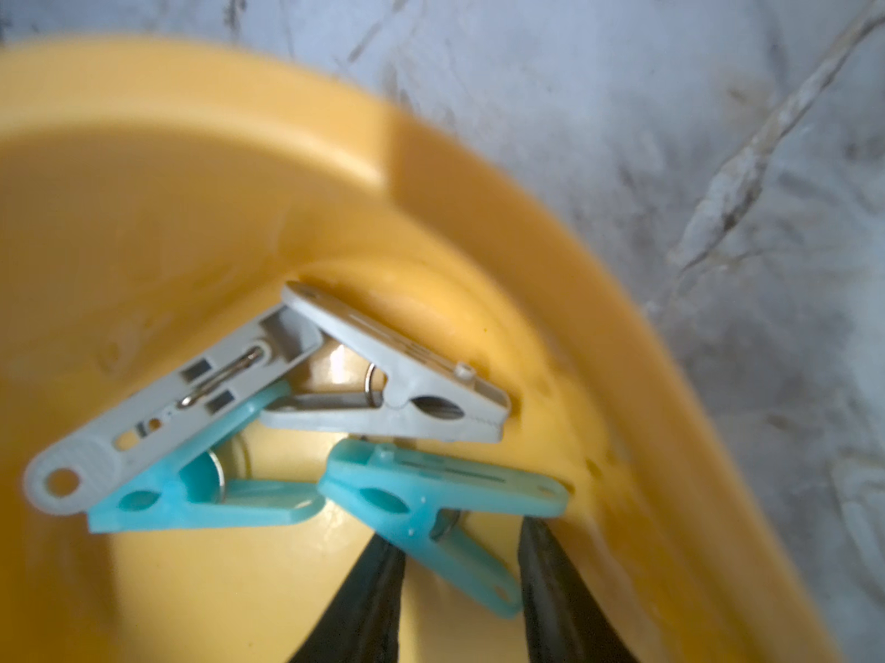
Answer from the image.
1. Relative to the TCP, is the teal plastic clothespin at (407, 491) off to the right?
No
